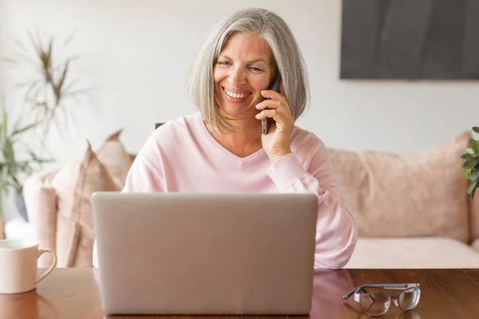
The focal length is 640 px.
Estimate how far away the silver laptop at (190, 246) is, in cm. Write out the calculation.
Endpoints: (97, 250), (315, 250)
Physical size ~ 34.7 cm
Size in pixels = 315 - 97 = 218 px
Distance = focal length * physical size / size in pixels = 640 * 34.7 / 218 = 101.9 cm
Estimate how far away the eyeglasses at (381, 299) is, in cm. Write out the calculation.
Endpoints: (342, 297), (420, 295)
Physical size ~ 13.3 cm
Size in pixels = sqrt((420 - 342)**2 + (297 - 295)**2) = 78 px
Distance = focal length * physical size / size in pixels = 640 * 13.3 / 78 = 109.1 cm
